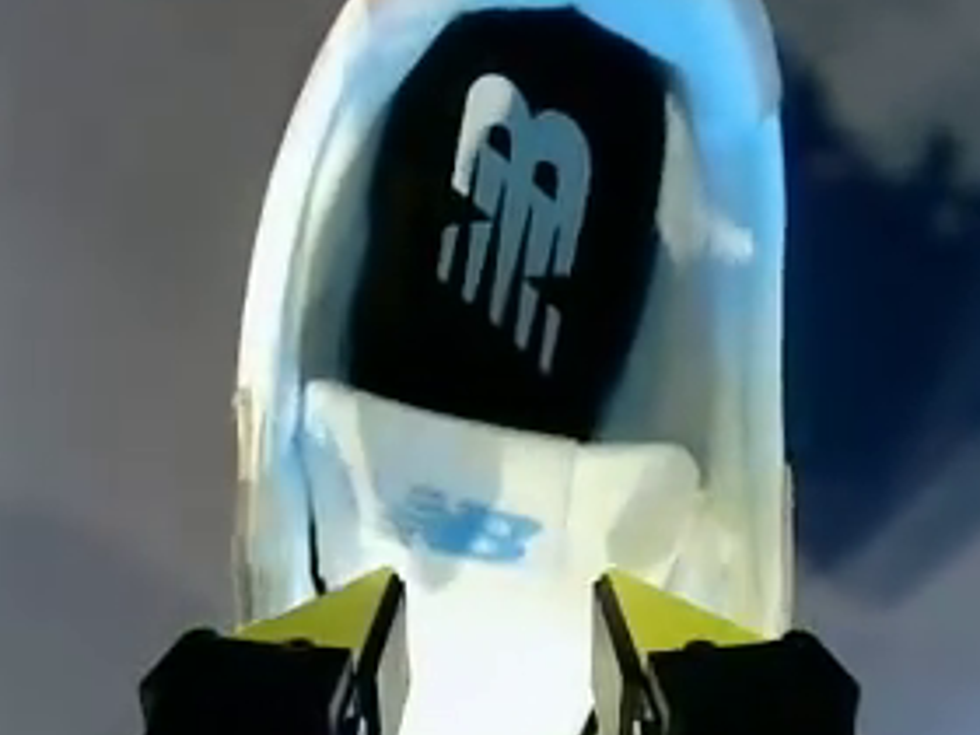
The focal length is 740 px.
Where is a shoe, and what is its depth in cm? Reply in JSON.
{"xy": [512, 292], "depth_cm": 15.6}
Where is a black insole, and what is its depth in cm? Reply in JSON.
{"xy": [519, 152], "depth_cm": 15.0}
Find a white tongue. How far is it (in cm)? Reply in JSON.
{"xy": [498, 526], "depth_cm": 11.1}
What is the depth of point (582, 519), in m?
0.113
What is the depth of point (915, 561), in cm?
21.8
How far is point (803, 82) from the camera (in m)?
0.187
